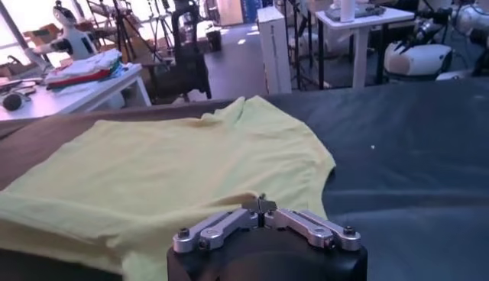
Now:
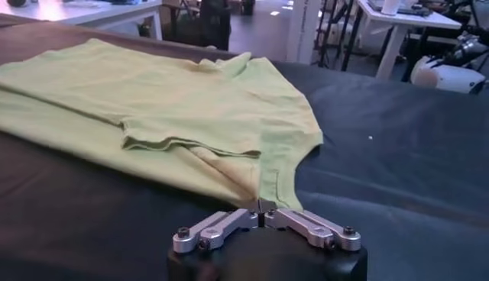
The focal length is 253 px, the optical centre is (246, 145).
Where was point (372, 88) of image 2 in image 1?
[358, 99]
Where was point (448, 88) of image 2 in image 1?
[421, 66]
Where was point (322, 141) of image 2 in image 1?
[334, 163]
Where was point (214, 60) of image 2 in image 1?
[213, 112]
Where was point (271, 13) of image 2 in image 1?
[238, 42]
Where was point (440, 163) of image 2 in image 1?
[440, 154]
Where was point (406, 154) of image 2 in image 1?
[408, 154]
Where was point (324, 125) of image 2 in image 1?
[328, 147]
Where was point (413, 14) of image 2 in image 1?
[369, 15]
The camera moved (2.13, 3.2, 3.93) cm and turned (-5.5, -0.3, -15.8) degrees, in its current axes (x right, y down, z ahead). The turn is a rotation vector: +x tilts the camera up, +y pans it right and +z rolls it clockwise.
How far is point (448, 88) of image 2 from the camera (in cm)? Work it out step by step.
In image 1: (421, 66)
Lens distortion: small
Corrected for the turn = (421, 66) rotated by (5.5, 0.3, 15.8) degrees = (446, 92)
Shift in y = 92 − 88 = 4 px, too small to triangulate
Depth ≈ 221.7 cm
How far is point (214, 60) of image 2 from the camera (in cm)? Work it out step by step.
In image 1: (213, 112)
Lens distortion: small
Corrected for the turn = (213, 112) rotated by (5.5, 0.3, 15.8) degrees = (228, 79)
Shift in y = 79 − 60 = 19 px
Pixels from centre = 79 − 145 = -66 px
Depth = (focal length × move down − pixels from centre × move ahead) ÷ shift = (253 × 3.2 − (-66) × 3.93) ÷ 19 = (809.6 − (-259.38)) ÷ 19 = 1068.98 ÷ 19 = 56.3 cm
